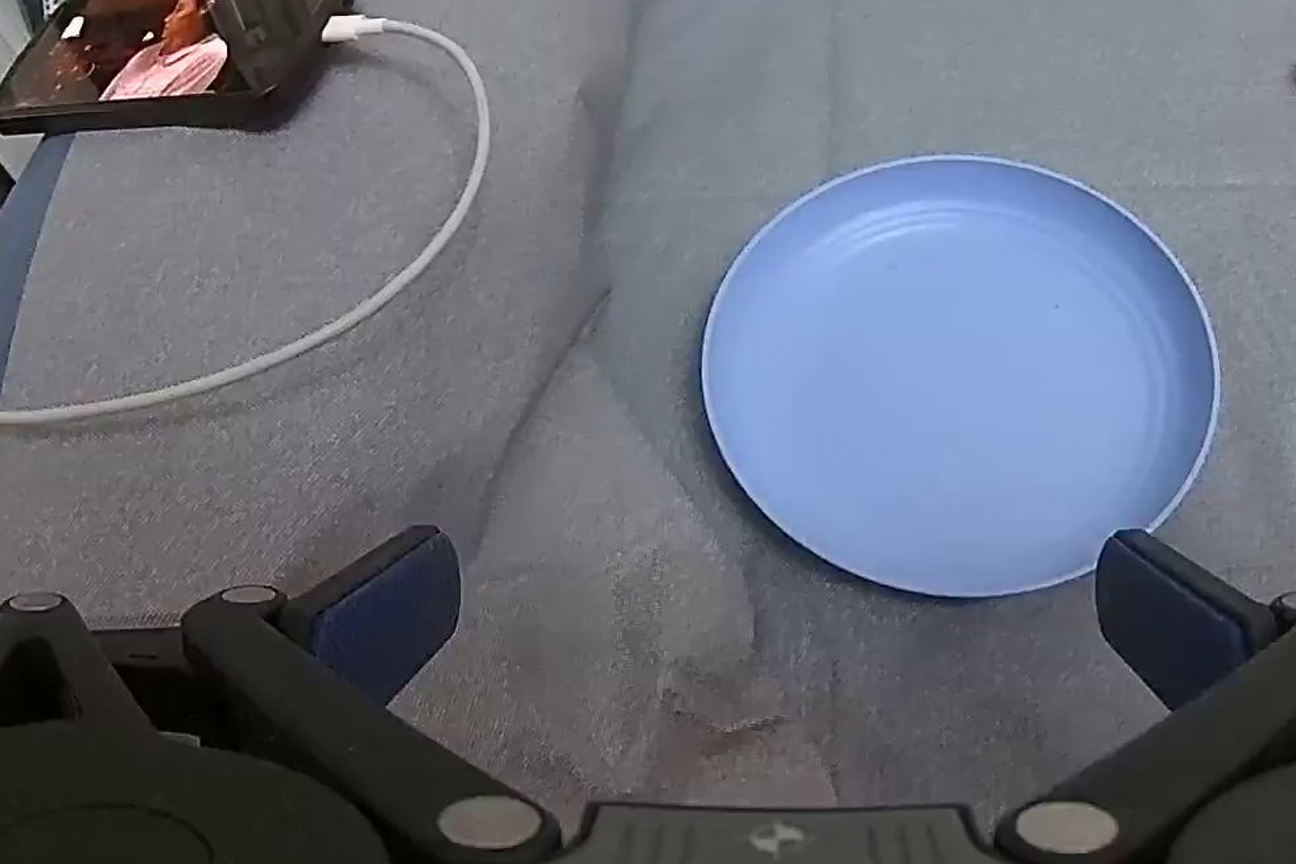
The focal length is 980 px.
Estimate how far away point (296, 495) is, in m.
0.236
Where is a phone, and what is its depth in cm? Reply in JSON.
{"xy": [174, 46], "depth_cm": 29.7}
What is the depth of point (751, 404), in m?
0.373
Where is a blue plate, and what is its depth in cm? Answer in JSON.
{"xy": [960, 376], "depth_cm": 38.2}
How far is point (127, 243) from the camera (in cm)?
26.1
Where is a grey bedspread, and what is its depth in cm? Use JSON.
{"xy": [920, 40], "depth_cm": 50.8}
